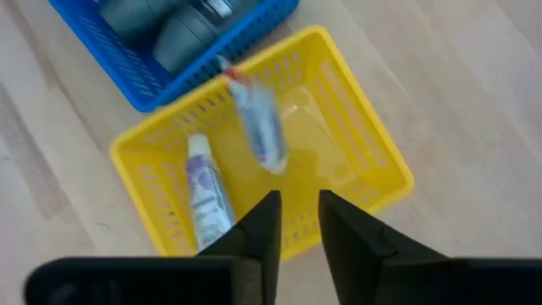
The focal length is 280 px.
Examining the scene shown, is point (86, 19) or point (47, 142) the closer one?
point (86, 19)

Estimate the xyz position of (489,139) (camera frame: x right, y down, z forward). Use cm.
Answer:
(16.2, -1.2, 20.3)

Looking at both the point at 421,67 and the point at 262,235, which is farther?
the point at 421,67

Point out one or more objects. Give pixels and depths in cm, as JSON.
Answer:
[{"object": "tube", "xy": [206, 197], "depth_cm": 18.6}]

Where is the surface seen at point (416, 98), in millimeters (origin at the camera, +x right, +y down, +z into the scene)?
(110, -43, 209)

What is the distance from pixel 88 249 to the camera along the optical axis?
23.0 centimetres

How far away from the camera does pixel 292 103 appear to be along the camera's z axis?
8.54 inches

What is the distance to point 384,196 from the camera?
0.513 feet

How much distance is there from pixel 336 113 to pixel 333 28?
74 millimetres

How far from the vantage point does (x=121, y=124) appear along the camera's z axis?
0.23 m

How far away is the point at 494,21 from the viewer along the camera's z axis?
206 millimetres

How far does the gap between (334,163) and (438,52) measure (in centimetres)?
11.6

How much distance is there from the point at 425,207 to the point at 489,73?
0.11 meters

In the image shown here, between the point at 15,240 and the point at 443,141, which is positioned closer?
the point at 443,141

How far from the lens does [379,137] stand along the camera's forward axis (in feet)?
0.52

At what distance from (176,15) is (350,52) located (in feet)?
0.43

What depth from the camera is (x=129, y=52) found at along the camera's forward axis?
0.21 meters

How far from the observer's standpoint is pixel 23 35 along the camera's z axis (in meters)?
0.24
